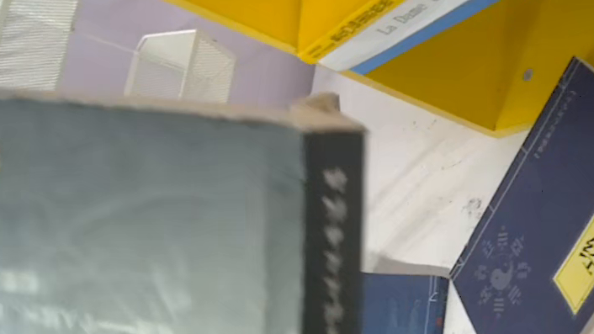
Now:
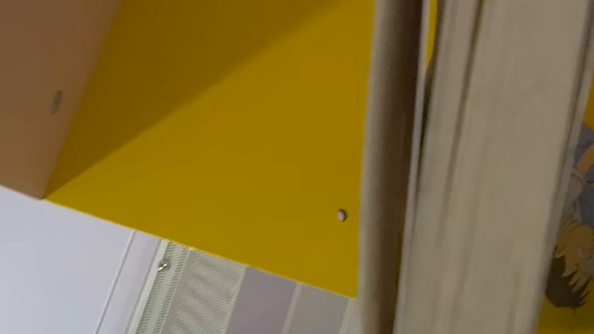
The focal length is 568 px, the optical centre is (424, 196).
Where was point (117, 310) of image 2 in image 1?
out of view
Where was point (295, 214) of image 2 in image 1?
out of view
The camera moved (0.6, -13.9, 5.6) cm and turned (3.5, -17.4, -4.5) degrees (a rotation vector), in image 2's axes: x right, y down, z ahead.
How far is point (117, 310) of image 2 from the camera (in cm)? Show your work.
Same point in image 1: out of view, so can't triangulate
Depth ≈ 66.4 cm
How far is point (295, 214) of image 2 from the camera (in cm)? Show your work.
Same point in image 1: out of view, so can't triangulate
Depth ≈ 28.1 cm
